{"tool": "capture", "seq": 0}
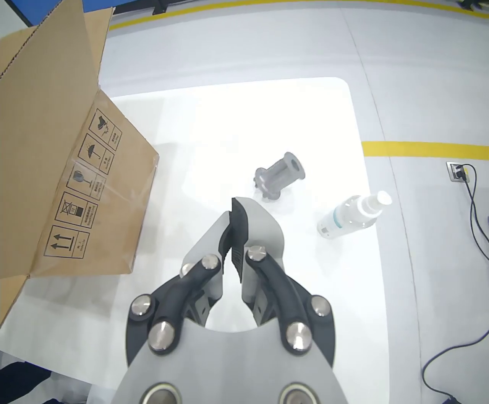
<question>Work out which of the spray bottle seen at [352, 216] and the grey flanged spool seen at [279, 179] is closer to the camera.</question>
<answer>The spray bottle.</answer>
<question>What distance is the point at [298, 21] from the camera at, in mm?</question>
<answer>1332 millimetres.</answer>
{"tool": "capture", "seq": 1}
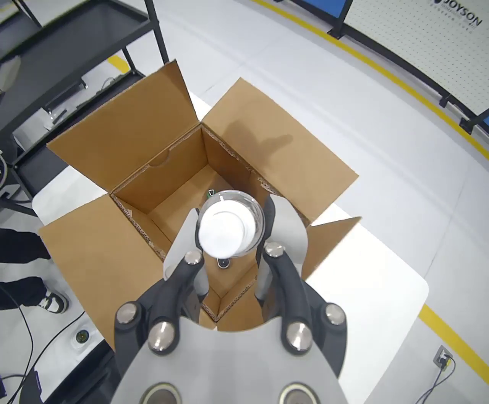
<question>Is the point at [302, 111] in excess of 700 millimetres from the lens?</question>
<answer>Yes.</answer>
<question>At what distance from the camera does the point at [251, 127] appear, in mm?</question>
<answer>355 millimetres.</answer>
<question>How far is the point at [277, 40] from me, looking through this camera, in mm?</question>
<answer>1561 millimetres.</answer>
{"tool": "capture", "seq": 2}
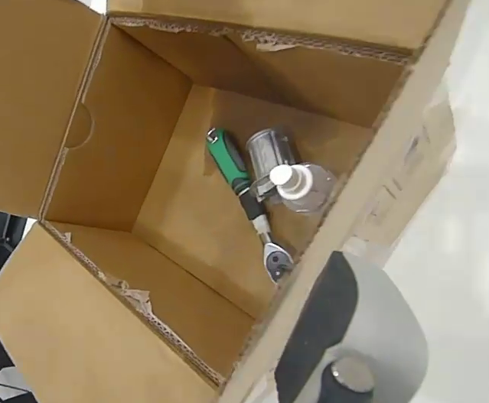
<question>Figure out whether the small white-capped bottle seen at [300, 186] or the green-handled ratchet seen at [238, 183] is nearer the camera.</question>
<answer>The small white-capped bottle.</answer>
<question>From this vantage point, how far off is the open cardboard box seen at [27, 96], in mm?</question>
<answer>344 millimetres.</answer>
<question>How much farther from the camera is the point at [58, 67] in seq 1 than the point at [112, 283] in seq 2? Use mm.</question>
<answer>180 millimetres.</answer>
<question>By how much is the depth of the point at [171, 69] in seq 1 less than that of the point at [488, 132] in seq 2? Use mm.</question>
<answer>76 millimetres.</answer>
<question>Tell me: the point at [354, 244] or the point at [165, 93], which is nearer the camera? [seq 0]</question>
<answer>The point at [354, 244].</answer>
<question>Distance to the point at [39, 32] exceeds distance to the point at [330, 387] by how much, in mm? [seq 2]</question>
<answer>258 millimetres.</answer>
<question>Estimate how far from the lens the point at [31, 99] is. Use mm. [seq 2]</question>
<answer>348 millimetres.</answer>
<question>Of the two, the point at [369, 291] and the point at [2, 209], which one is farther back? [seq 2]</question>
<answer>The point at [2, 209].</answer>
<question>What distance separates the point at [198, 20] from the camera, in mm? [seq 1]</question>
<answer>1596 millimetres.</answer>
